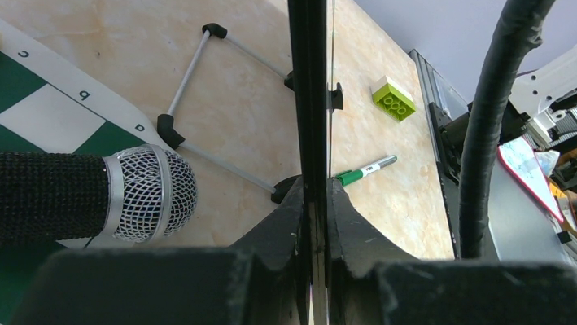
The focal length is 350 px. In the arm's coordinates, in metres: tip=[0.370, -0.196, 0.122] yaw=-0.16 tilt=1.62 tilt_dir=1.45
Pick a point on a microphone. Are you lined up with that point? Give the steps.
Microphone: at (41, 195)
Where the gripper would land if lowered vertically: (203, 272)
Error right in the image ~ -0.090 m
Error up in the image ~ -0.008 m (measured parallel to the ground, though from here the point appears above the landing spot)
Image right, in the arm's axes = (cos(yaw), sin(yaw)) = (cos(-0.16), sin(-0.16)) = (0.987, -0.159)
Image up, in the arm's axes = (-sin(yaw), cos(yaw)) = (0.159, 0.987)
Move = error right * image right + error up * image up = -0.090 * (0.987, -0.159) + (-0.008) * (0.159, 0.987) = (-0.090, 0.006) m
New position = tip + move = (0.370, -0.196) + (-0.090, 0.006) = (0.280, -0.190) m
Length of the move = sqrt((-0.090)**2 + 0.006**2) = 0.090 m
Lined up (within 0.02 m)? 0.090 >= 0.02, so no
